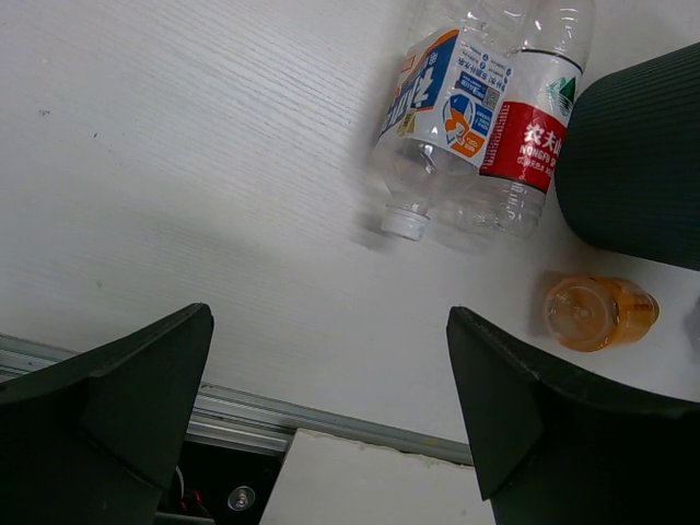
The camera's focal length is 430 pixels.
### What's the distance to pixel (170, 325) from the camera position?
Approximately 120 millimeters.

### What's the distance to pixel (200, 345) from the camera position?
Approximately 141 millimeters.

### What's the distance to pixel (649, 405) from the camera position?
Approximately 64 millimeters.

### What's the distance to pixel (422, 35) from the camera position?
Approximately 316 millimeters.

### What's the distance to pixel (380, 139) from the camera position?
Approximately 301 millimeters.

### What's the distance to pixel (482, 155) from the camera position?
Approximately 281 millimeters.

